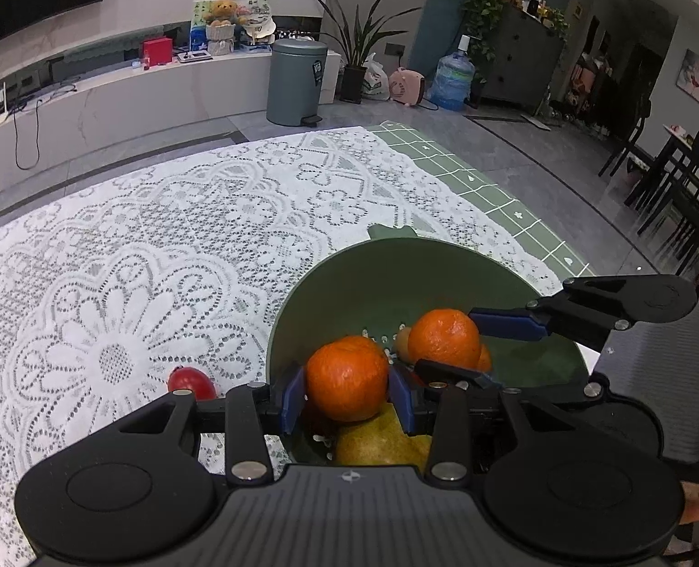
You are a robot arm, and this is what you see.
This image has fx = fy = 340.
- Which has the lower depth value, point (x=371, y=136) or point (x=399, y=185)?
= point (x=399, y=185)
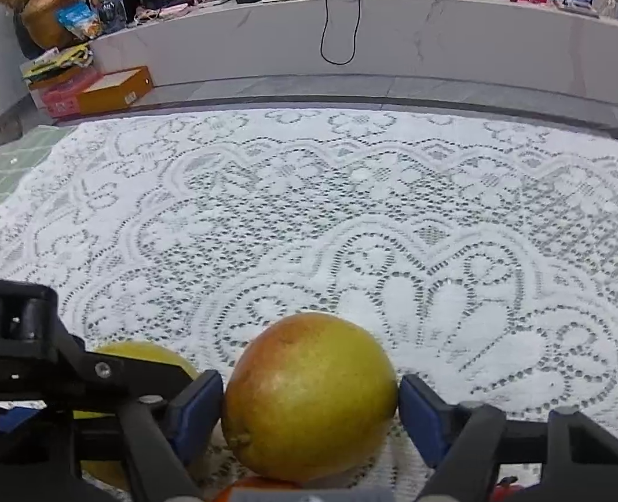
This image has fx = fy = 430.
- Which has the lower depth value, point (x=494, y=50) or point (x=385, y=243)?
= point (x=385, y=243)
